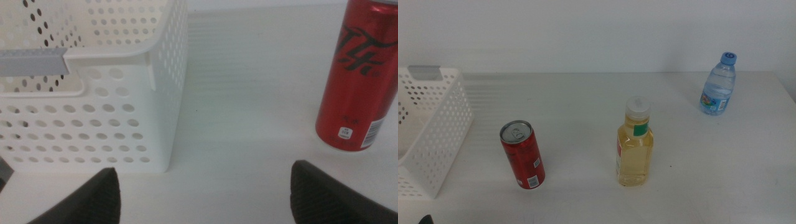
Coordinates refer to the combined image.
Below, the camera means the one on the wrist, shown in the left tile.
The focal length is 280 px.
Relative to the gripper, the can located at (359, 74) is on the right.
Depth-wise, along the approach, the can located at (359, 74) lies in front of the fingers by 4.5 inches.
